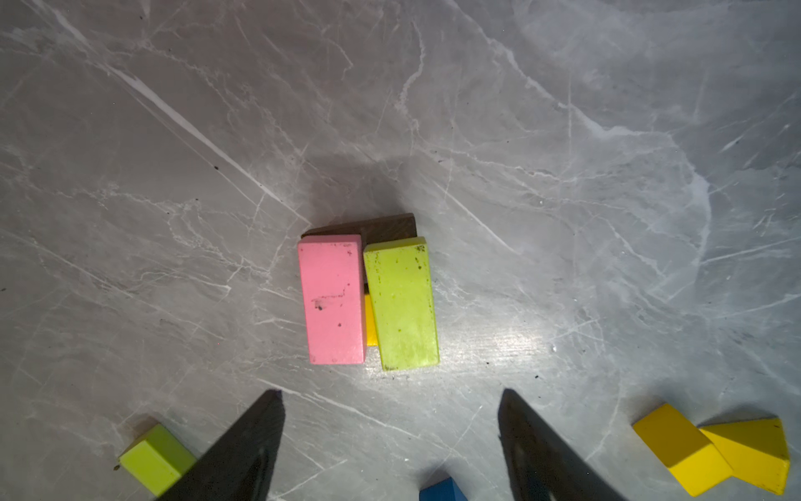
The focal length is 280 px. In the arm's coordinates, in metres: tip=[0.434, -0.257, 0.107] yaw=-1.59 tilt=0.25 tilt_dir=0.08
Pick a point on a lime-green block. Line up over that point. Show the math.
Lime-green block: at (396, 261)
Where the gripper would land: (390, 332)
Gap right in the image ~ 0.003 m
Gap up in the image ~ 0.034 m
Image right, in the arm's axes = (cos(yaw), sin(yaw)) = (cos(-1.59), sin(-1.59)) = (-0.019, -1.000)
Image up, in the arm's axes = (-sin(yaw), cos(yaw)) = (1.000, -0.019)
Move = gap right * image right + gap up * image up = 0.003 * (-0.019, -1.000) + 0.034 * (1.000, -0.019) = (0.034, -0.004) m
New position = tip + move = (0.434, -0.257) + (0.034, -0.004) = (0.468, -0.261) m
Distance to move = sqrt(0.034**2 + (-0.004)**2) = 0.034 m
Lined up to begin with (within 0.02 m)? 0.034 >= 0.02, so no
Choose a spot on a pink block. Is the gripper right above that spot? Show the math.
Pink block: at (329, 256)
Where the gripper would land: (390, 332)
Gap right in the image ~ -0.029 m
Gap up in the image ~ 0.036 m
Image right, in the arm's axes = (cos(yaw), sin(yaw)) = (cos(-1.59), sin(-1.59)) = (-0.019, -1.000)
Image up, in the arm's axes = (-sin(yaw), cos(yaw)) = (1.000, -0.019)
Move = gap right * image right + gap up * image up = -0.029 * (-0.019, -1.000) + 0.036 * (1.000, -0.019) = (0.037, 0.028) m
New position = tip + move = (0.434, -0.257) + (0.037, 0.028) = (0.471, -0.229) m
Distance to move = sqrt(0.037**2 + 0.028**2) = 0.046 m
Lined up (within 0.02 m)? 0.046 >= 0.02, so no
